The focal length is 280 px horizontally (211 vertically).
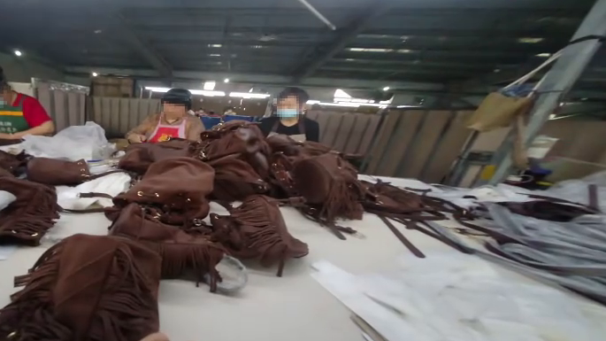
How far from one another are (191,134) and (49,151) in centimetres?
94.5

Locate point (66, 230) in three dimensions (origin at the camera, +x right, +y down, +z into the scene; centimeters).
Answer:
(-51.2, 18.6, 48.7)

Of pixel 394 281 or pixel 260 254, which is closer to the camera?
pixel 260 254

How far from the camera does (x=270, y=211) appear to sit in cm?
71.3

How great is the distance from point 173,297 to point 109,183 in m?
0.62

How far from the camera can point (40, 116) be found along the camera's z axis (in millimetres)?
1427

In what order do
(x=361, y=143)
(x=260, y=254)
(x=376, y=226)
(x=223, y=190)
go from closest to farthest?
(x=260, y=254) < (x=223, y=190) < (x=376, y=226) < (x=361, y=143)

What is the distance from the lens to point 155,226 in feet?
1.57

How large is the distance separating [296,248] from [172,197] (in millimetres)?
317

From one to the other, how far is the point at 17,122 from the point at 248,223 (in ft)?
6.38

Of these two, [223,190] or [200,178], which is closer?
[200,178]

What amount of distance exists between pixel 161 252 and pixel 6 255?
33.3 cm

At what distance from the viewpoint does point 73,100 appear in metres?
2.34

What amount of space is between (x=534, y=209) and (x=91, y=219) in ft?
4.85

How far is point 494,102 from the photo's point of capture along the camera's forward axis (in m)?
1.61

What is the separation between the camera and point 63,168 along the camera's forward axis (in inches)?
30.95

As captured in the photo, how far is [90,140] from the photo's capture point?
1300mm

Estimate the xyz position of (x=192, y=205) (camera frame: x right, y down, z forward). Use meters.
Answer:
(-0.250, 0.113, 0.640)

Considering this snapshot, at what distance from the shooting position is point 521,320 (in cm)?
64.9

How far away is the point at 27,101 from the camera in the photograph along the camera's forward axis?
1.36 metres

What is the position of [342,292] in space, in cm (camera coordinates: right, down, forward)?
(6.8, 30.7, 59.9)

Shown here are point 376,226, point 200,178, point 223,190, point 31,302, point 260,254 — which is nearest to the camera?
point 31,302

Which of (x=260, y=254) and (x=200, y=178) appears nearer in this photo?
(x=260, y=254)
